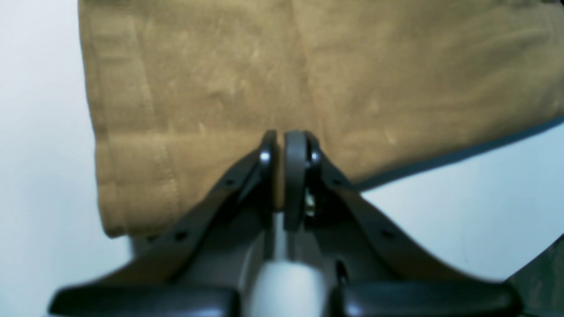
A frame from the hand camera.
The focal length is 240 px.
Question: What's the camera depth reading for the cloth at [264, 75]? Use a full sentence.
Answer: The camera sees the cloth at [264, 75] at a depth of 5.2 in.

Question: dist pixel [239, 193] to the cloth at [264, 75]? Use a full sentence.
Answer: Measured point to point, pixel [239, 193] and the cloth at [264, 75] are 3.0 in apart.

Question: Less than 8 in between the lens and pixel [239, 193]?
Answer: yes

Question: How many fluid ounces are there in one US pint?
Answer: There are 16 US fluid ounces in one US pint.

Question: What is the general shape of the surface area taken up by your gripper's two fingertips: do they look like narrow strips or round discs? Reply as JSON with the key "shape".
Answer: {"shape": "narrow strips"}

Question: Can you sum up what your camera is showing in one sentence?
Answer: A black two-fingered gripper is at a wrinkled tan-brown cloth lying on a pale, smooth surface.

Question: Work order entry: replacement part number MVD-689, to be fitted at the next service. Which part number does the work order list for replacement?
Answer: MVD-689

